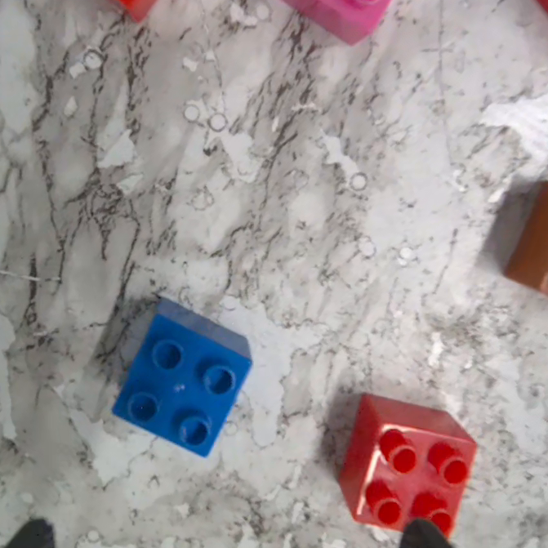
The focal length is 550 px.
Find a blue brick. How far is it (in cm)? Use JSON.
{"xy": [193, 363], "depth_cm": 15.2}
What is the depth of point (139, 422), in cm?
15.3
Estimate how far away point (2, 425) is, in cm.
17.0
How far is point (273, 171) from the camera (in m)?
0.164
